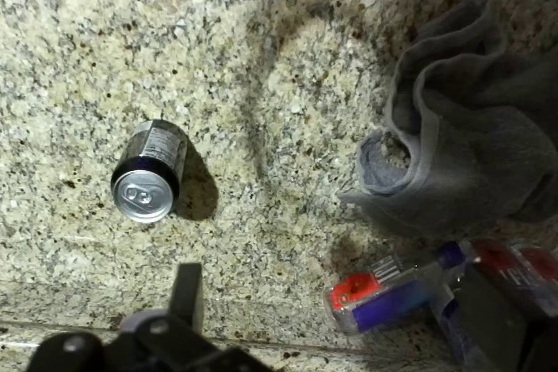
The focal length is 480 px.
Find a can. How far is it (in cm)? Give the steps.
Location: (145, 181)
Opposite edges: (121, 156), (180, 184)
Size in the image = sqrt((180 - 121)^2 + (184 - 156)^2) = 65 px
Actual size: about 5.8 cm
Depth = focal length * actual size / size in the image = 480 * 5.8 / 65 = 42.8 cm
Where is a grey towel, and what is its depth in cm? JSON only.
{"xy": [505, 119], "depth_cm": 46.9}
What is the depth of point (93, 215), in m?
0.583
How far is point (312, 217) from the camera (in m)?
0.597
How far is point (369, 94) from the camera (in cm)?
51.2
